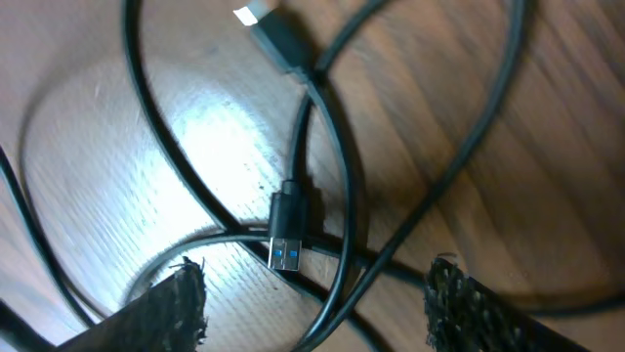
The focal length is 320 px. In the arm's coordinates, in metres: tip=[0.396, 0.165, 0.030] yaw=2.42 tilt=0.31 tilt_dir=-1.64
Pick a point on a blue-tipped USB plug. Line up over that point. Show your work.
Blue-tipped USB plug: at (286, 238)
Spot straight below the gripper: (327, 243)
Gap right in the image: about -0.016 m
Gap up in the image: about 0.003 m
Image right, in the arm's axes = (cos(yaw), sin(yaw)) = (cos(2.42), sin(2.42)) = (-0.751, 0.661)
Image up, in the arm's axes = (-sin(yaw), cos(yaw)) = (-0.661, -0.751)
Move = gap right * image right + gap up * image up = -0.016 * (-0.751, 0.661) + 0.003 * (-0.661, -0.751) = (0.010, -0.013) m
Target = tip + move = (0.396, 0.165) + (0.010, -0.013) = (0.406, 0.152) m
Length of the move = sqrt(0.010^2 + (-0.013)^2) = 0.016 m
Lined up already (within 0.02 m)? 0.016 < 0.02, so yes
